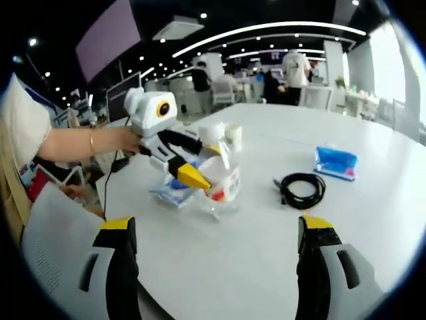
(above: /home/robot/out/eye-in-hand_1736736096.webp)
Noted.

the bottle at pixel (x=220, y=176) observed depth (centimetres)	17.9
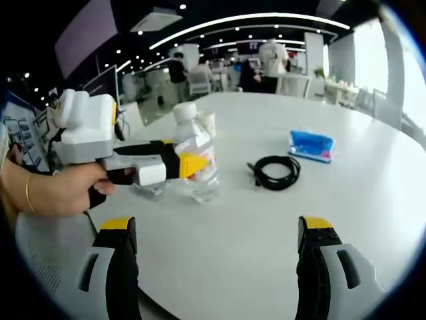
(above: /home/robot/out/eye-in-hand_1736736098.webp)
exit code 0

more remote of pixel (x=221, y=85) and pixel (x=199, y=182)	pixel (x=221, y=85)
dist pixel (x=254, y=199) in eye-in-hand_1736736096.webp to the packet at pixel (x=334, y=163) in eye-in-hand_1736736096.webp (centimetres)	24.3
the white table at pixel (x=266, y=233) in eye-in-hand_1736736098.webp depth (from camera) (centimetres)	18.5
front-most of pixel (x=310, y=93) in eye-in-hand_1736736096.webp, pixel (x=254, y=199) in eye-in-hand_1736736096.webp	pixel (x=254, y=199) in eye-in-hand_1736736096.webp
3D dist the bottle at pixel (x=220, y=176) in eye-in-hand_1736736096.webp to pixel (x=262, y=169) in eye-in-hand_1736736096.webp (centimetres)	20.4
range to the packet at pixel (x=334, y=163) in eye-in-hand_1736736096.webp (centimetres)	27.2
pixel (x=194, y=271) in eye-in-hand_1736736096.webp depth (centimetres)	15.8
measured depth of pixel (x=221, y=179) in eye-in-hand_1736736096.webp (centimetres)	17.7
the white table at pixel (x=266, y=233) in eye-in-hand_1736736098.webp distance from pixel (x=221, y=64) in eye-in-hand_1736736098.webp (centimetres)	357.3
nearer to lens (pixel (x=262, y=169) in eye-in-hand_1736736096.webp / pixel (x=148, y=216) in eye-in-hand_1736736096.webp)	pixel (x=148, y=216) in eye-in-hand_1736736096.webp
